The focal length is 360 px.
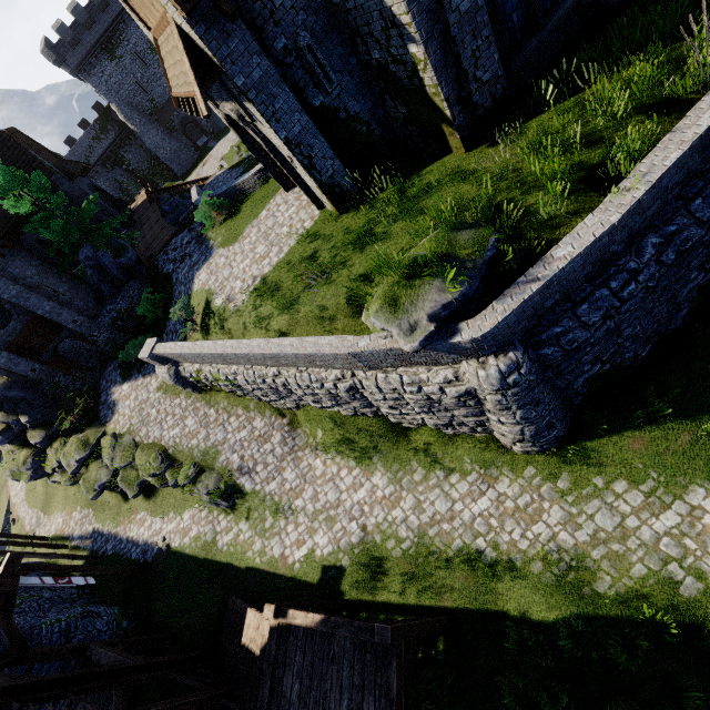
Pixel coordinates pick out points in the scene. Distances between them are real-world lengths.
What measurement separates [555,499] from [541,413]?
2.56 metres

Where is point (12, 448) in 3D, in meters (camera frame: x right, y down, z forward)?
(-20.95, 5.74, 21.73)

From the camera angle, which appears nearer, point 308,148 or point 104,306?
point 308,148

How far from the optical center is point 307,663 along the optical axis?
7.28 m

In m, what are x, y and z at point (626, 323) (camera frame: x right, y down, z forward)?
(5.71, -0.67, 7.47)

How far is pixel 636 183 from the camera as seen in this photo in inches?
257

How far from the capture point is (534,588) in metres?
8.29

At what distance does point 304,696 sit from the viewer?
7035mm

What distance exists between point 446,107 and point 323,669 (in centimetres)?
1269

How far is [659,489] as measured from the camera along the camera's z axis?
8.02 m

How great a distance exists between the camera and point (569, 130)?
7922mm

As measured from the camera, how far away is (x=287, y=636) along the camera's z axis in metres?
7.79

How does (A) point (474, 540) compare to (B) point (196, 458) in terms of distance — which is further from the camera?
(B) point (196, 458)

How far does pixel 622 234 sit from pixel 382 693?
950 centimetres

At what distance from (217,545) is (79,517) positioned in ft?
42.6

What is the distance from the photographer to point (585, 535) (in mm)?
8398

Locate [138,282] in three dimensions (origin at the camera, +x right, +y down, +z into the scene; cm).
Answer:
(-1266, -424, 2072)

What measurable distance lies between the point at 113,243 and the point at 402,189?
18.3 metres

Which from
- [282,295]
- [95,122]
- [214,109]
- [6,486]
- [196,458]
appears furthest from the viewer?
[95,122]

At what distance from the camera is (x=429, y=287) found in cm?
723

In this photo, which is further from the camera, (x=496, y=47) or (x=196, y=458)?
(x=196, y=458)

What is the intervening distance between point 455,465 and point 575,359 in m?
4.61

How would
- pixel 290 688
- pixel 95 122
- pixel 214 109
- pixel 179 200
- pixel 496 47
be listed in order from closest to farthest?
pixel 290 688 < pixel 496 47 < pixel 214 109 < pixel 179 200 < pixel 95 122
